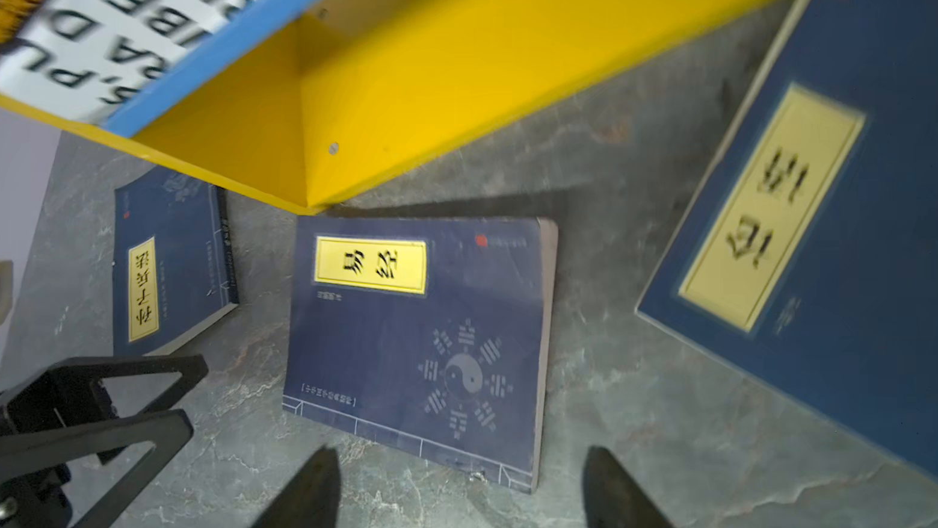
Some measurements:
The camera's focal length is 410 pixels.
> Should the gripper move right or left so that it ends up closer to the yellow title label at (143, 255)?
left
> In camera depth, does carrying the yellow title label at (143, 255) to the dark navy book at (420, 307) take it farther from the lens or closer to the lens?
closer
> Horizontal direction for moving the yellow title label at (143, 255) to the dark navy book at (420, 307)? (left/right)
right
